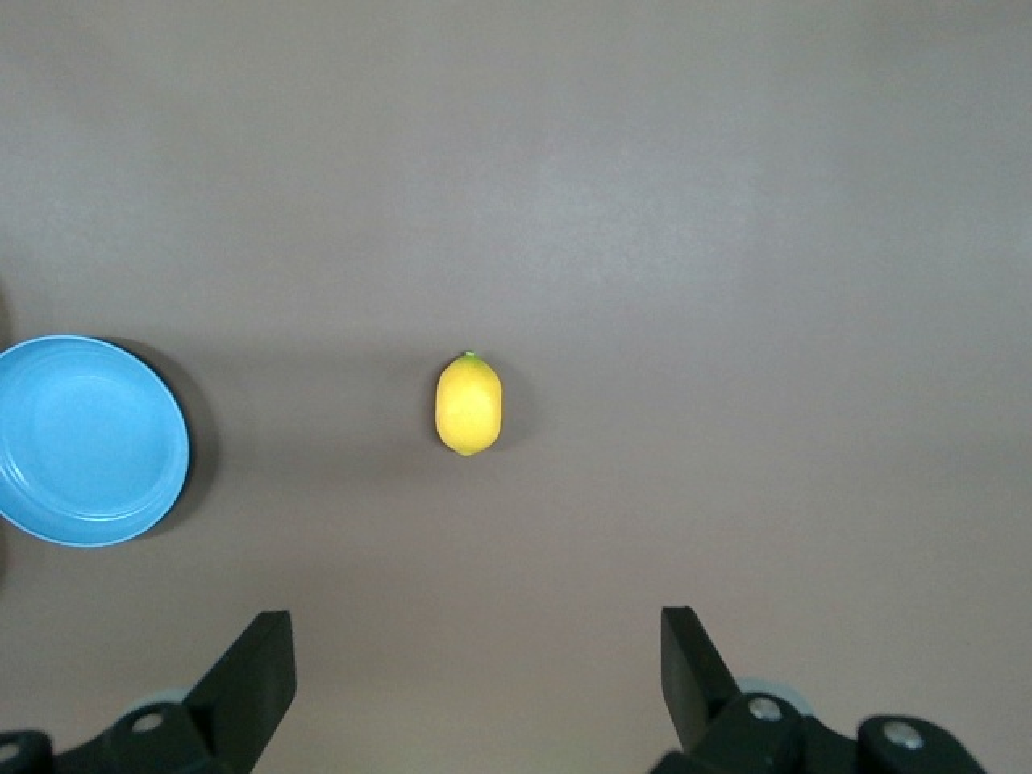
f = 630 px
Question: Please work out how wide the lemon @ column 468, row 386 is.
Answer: 5.7 centimetres.

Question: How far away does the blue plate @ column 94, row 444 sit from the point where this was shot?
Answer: 58.4 centimetres.

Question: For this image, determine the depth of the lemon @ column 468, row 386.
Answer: 53.1 centimetres.

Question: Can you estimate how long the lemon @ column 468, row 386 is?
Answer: 9.1 centimetres.

